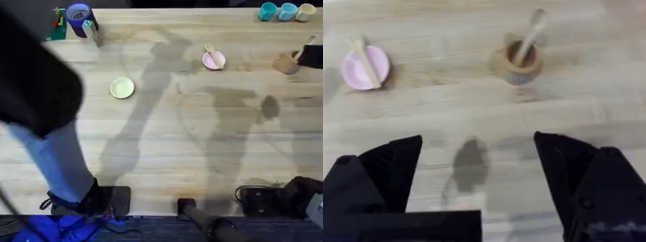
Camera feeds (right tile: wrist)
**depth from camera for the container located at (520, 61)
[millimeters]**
approx. 374 mm

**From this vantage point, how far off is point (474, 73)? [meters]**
approx. 0.414 m

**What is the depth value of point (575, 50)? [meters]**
approx. 0.419 m

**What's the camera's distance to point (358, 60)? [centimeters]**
approx. 41.5 cm

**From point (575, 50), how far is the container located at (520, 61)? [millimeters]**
approx. 113 mm

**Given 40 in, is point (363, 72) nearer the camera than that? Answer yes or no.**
yes

